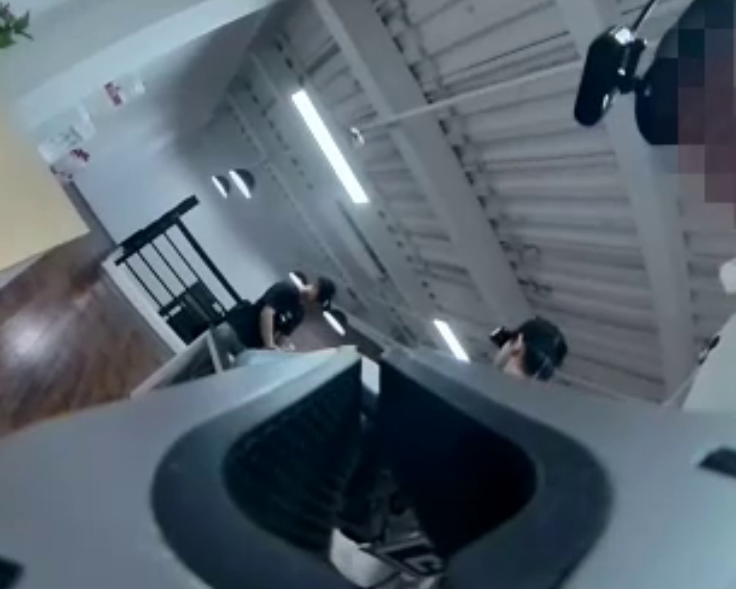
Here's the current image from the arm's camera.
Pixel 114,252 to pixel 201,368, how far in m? 1.99 m.
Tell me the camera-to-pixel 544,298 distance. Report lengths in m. 3.14 m.
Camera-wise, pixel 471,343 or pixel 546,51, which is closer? Pixel 546,51.
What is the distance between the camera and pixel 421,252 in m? 4.19 m.
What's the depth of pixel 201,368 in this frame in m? 2.34 m.
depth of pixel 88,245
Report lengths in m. 3.03 m.
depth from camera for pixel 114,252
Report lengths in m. 3.36 m.
